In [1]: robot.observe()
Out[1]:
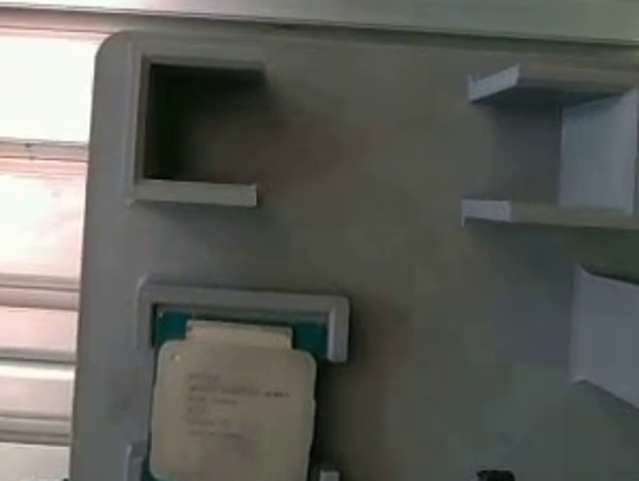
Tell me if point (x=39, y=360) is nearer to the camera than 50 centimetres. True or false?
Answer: true
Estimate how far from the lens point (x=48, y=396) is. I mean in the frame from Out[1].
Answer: Somewhere near 25 centimetres.
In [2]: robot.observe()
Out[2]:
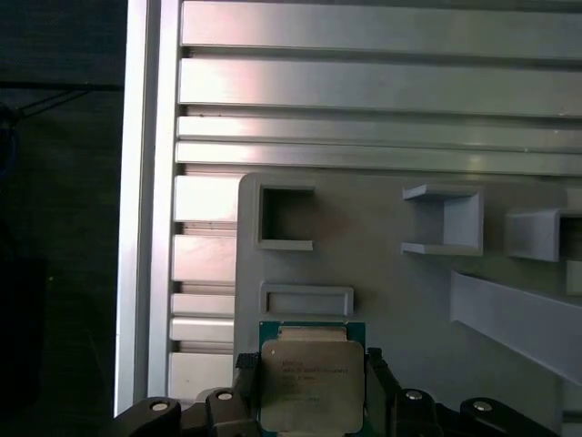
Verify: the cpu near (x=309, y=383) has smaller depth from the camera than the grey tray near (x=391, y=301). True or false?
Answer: true
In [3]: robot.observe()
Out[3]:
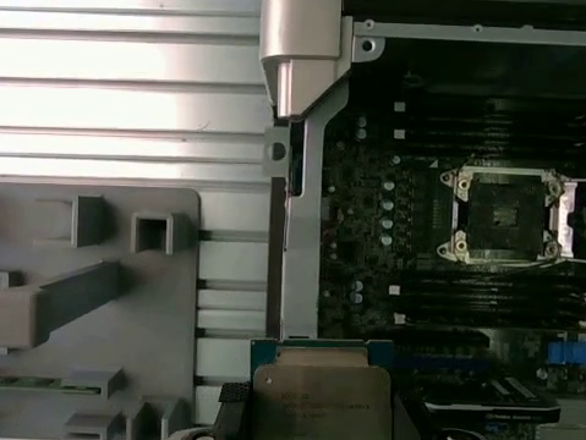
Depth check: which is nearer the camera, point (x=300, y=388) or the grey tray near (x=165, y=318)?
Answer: Looks like point (x=300, y=388).
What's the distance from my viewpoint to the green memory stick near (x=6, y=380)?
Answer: Estimated at 38 centimetres.
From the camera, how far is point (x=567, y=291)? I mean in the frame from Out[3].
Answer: Estimated at 37 centimetres.
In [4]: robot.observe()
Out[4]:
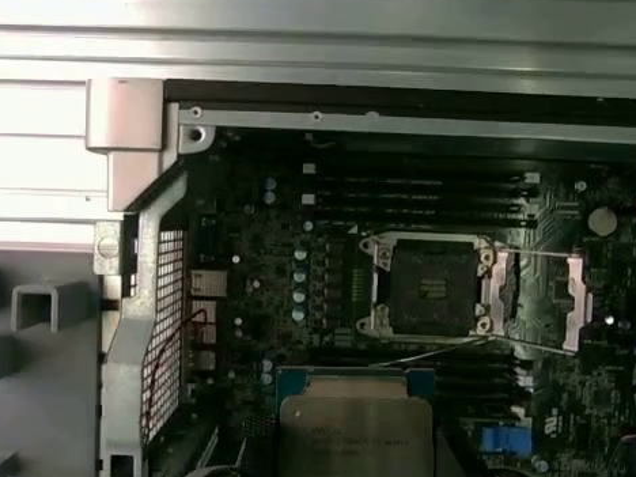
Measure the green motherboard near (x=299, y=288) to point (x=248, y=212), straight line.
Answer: Estimated: 6 centimetres.
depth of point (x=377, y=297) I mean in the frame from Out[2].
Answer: The depth is 24 centimetres.
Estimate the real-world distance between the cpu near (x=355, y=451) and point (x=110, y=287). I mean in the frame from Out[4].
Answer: I'd say 30 centimetres.
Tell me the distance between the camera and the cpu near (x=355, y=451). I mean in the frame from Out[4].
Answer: About 15 centimetres from the camera.
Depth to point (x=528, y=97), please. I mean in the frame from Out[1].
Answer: 23 centimetres.
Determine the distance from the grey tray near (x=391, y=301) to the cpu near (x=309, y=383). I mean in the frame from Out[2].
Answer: About 11 centimetres apart.
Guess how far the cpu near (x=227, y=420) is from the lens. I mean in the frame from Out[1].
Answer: Depth: 23 centimetres.
